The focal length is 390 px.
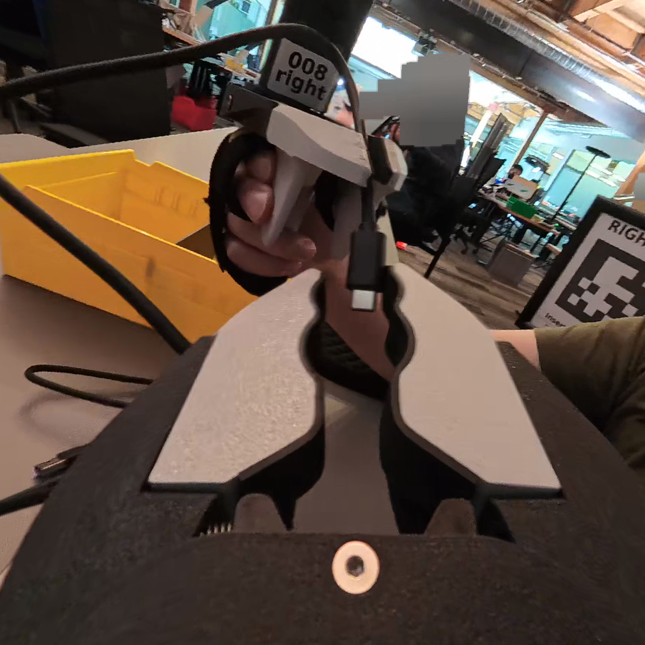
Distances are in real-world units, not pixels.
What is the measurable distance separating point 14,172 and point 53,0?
43.39 inches

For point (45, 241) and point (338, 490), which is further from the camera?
point (45, 241)

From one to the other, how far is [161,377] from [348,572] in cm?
5.5

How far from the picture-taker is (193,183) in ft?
1.710

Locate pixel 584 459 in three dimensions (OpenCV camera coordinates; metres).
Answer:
(0.046, 0.024, 0.065)

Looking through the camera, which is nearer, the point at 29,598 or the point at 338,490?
the point at 29,598

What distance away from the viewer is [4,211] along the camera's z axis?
354 millimetres

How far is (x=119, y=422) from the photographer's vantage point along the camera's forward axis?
0.256ft

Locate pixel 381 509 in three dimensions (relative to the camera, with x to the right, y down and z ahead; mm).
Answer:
(52, 153, 326)

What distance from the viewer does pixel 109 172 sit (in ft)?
1.603

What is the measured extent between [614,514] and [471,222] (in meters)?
4.951

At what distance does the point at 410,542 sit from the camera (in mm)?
53

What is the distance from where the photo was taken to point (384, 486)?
0.346m

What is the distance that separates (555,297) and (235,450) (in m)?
0.850

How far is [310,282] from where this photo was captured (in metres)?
0.116

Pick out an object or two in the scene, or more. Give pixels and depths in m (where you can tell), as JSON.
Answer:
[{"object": "small dark connector", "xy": [50, 465], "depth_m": 0.265}, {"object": "black usb-c cable", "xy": [73, 241]}]

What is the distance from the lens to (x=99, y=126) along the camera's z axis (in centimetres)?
126.0

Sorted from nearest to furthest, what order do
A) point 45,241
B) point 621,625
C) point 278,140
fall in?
point 621,625
point 278,140
point 45,241
